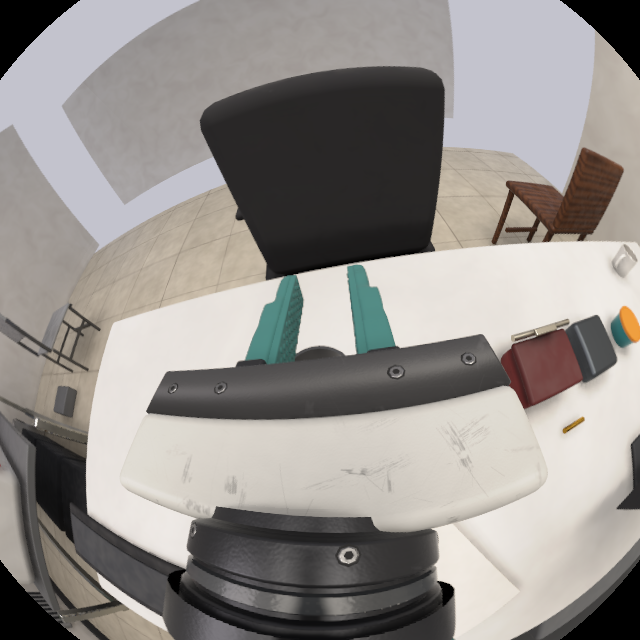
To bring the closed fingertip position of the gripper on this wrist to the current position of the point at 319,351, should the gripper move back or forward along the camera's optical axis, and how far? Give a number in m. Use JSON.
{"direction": "forward", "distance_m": 0.157}

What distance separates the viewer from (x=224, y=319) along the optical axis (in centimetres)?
52.6

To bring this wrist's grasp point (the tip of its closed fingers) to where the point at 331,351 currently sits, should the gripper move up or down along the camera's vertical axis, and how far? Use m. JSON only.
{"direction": "down", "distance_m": 0.062}

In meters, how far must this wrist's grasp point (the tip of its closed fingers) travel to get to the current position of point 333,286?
0.36

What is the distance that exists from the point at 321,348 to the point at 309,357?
0.092ft

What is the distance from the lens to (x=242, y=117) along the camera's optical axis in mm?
311

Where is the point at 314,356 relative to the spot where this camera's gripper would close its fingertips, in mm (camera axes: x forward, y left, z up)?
(169, 10, -72)

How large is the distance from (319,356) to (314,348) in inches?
0.95

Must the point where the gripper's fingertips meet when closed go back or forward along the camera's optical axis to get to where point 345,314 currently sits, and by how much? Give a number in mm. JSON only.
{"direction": "forward", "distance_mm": 320}

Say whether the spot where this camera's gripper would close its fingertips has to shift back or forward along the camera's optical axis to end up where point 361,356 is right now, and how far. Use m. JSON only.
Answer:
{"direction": "back", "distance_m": 0.085}

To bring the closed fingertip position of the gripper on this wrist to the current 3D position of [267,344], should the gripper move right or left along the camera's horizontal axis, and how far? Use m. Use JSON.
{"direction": "left", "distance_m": 0.024}

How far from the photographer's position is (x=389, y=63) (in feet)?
8.00

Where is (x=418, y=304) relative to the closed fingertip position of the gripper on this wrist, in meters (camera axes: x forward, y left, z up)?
(0.299, -0.192, 0.008)

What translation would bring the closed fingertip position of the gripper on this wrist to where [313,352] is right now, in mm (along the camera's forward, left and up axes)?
(158, 11, -65)

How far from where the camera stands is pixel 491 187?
1.77 metres

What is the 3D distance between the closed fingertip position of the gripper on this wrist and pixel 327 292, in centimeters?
35.8

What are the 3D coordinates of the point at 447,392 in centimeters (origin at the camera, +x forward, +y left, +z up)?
(5.0, -3.0, -1.7)

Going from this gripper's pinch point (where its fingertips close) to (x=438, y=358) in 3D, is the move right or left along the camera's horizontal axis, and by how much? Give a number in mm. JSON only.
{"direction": "right", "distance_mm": 29}

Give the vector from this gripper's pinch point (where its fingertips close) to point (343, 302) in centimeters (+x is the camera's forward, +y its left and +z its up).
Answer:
(33.5, -4.5, 1.3)

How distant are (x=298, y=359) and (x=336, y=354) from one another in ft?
0.16
